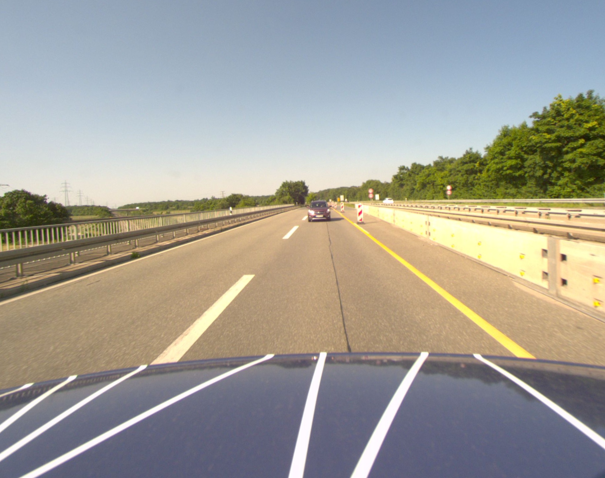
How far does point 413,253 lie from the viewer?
8665mm

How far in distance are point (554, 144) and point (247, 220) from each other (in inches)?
1127

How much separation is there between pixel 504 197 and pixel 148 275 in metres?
40.5

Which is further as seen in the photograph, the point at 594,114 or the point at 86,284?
the point at 594,114

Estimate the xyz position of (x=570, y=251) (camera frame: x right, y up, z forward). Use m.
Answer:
(6.99, -0.33, 7.41)

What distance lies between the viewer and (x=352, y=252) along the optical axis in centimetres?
927

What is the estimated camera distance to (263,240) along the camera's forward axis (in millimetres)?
13284

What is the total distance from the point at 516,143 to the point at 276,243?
32.9m

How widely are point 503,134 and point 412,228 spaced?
31.3 metres

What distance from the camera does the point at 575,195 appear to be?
2628 cm

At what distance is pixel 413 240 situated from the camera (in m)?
11.1

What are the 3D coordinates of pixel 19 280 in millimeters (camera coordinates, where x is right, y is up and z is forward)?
(-5989, -832, 6998)

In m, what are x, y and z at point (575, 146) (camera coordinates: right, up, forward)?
(25.96, 8.71, 25.80)

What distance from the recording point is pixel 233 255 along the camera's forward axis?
387 inches

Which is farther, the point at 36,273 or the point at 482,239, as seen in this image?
the point at 36,273

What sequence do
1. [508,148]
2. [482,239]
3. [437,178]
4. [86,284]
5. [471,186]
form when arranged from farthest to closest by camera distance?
[437,178] > [471,186] > [508,148] > [86,284] > [482,239]

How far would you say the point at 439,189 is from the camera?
62216 mm

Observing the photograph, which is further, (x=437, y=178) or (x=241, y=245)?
(x=437, y=178)

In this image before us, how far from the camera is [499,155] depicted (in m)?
32.6

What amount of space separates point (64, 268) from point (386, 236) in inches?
423

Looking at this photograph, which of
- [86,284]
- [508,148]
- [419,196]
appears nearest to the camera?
[86,284]

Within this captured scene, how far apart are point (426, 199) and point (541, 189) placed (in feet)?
88.2

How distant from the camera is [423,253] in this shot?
343 inches
